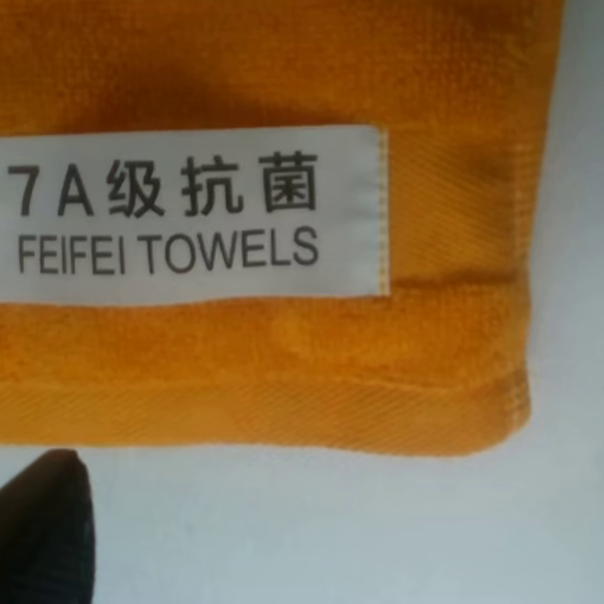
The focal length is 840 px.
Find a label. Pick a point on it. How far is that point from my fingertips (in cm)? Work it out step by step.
Where the fingertips would meet: pixel (354, 481), depth ≈ 12.4 cm
Label: pixel (171, 215), depth ≈ 14.8 cm
Forward = object depth - fingertip depth = 14.8 - 12.4 = 2.4 cm
Right of the fingertips ≈ -3.1 cm
Down from the fingertips ≈ -4.1 cm
Distance = √(forward² + right² + down²) = √(2.4² + (-3.1)² + (-4.1)²) = 5.7 cm
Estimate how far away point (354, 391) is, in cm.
16.0
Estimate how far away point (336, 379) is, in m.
0.160
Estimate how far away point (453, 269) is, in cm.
14.8
